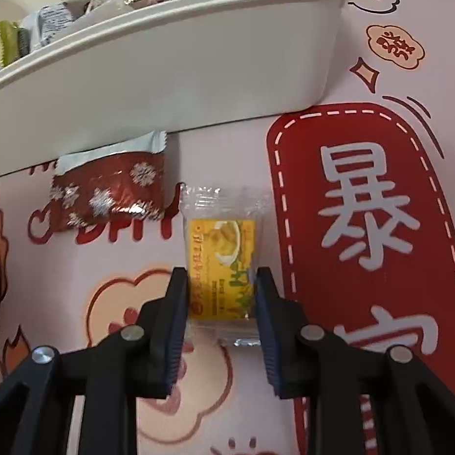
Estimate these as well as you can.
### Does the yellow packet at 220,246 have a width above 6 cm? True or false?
false

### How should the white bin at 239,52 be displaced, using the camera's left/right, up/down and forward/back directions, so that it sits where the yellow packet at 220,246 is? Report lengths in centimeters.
left: 0.8 cm, down: 8.3 cm, back: 0.5 cm

